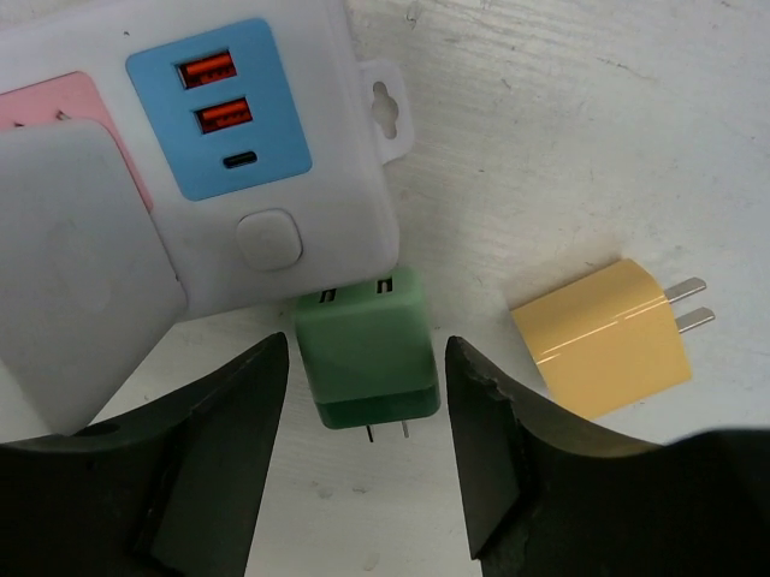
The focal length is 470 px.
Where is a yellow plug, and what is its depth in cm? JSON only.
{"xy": [603, 339], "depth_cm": 14.0}
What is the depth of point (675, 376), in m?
0.145
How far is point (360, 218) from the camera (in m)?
0.118
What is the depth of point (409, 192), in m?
0.146
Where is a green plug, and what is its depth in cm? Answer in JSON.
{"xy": [362, 333], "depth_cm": 13.6}
